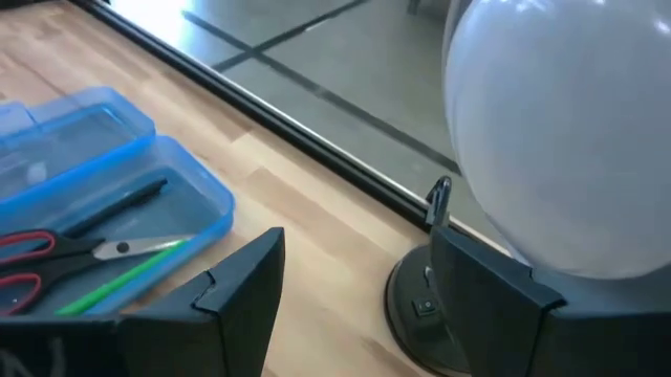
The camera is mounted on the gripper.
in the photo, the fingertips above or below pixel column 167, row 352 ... above
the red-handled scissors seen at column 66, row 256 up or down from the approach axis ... down
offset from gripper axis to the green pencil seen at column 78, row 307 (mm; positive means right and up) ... [-205, -120]
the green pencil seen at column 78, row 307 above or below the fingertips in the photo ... below
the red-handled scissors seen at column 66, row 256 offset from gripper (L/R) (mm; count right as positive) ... -244
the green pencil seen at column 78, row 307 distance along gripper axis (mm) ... 112
